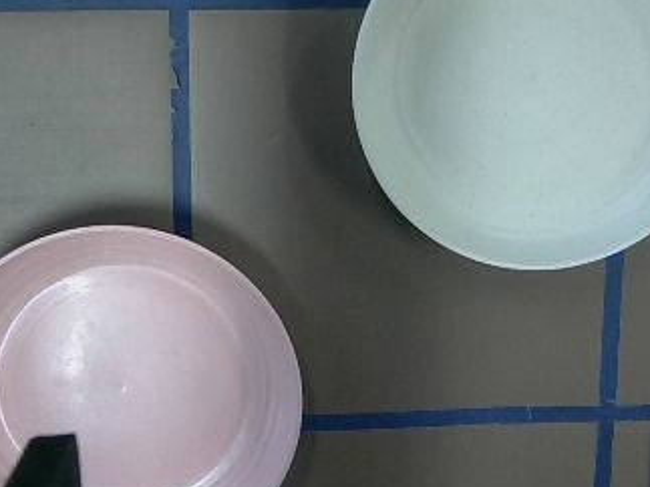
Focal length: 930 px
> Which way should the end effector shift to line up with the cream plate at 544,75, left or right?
right
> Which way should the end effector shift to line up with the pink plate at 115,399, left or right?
left
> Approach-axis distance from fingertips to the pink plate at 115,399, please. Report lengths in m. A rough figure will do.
0.36 m
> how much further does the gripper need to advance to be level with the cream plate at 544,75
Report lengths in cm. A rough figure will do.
35 cm
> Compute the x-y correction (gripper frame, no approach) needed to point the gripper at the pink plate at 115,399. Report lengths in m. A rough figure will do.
left 0.11 m / down 0.14 m
